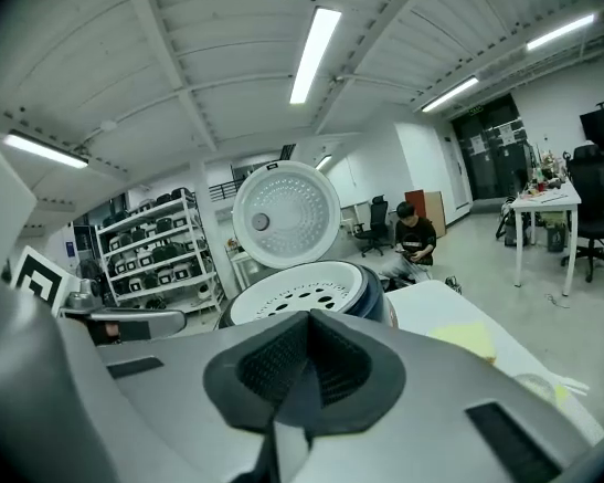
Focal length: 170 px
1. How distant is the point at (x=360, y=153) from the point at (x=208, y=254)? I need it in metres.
About 3.904 metres
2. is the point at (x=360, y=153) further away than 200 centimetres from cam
Yes
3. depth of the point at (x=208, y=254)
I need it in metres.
About 2.801 metres
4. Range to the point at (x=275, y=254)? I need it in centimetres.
About 41.5 centimetres
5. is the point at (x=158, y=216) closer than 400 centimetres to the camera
Yes
